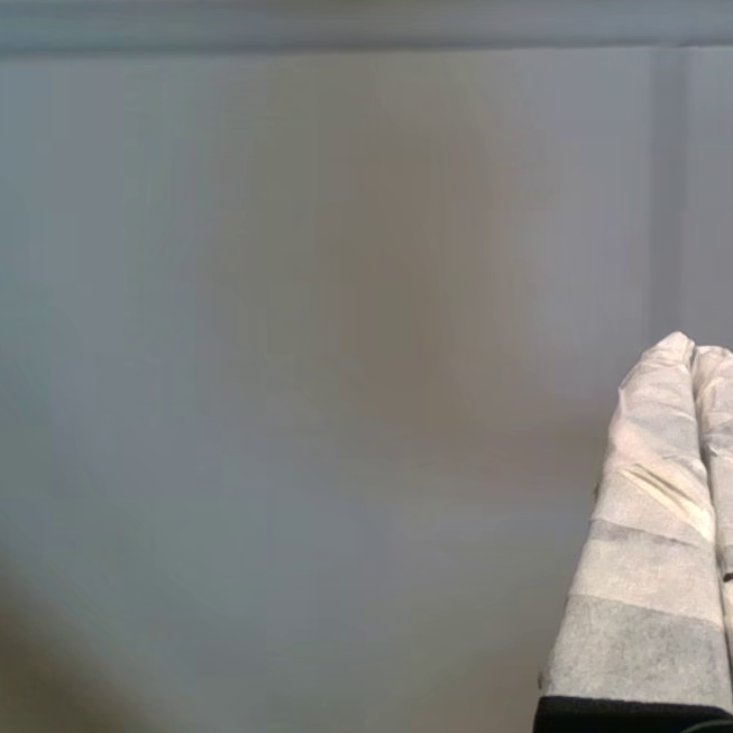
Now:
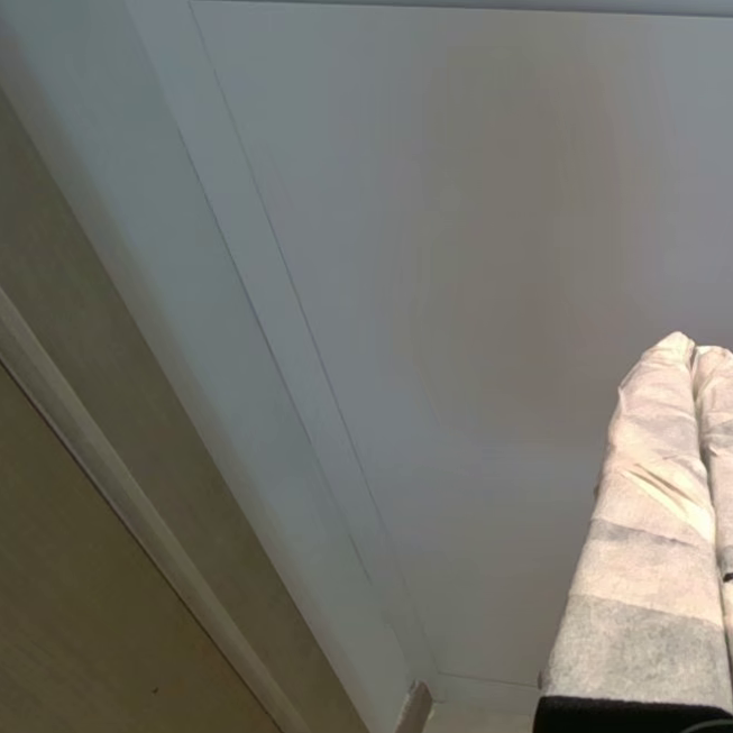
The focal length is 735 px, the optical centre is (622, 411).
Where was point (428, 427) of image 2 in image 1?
[252, 521]
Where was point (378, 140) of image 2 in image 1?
[122, 215]
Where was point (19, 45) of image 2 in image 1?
out of view
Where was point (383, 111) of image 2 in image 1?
[120, 181]
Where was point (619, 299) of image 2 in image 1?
[443, 361]
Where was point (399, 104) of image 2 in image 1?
[138, 172]
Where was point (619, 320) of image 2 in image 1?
[448, 383]
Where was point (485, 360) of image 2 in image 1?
[304, 443]
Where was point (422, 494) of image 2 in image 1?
[260, 592]
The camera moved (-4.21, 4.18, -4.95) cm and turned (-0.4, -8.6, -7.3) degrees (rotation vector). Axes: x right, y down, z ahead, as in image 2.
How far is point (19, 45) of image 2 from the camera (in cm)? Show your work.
Match in image 1: out of view, so can't triangulate
Depth by eye ≈ 41.3 cm
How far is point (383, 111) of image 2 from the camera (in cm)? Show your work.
Match in image 1: (120, 181)
Lens distortion: small
Corrected for the turn = (120, 181) rotated by (0.4, 8.6, 7.3) degrees = (296, 144)
Parallax in x = 296 - 383 = -87 px
Pixels from centre = 296 - 622 = -326 px
Depth = (focal length × move right - pixels from centre × move ahead) / parallax = (735 × (-4.21) - (-326) × (-4.95)) / (-87) = (-3094.35 - 1613.7) / (-87) = -4708.05 / (-87) = 54.1 cm
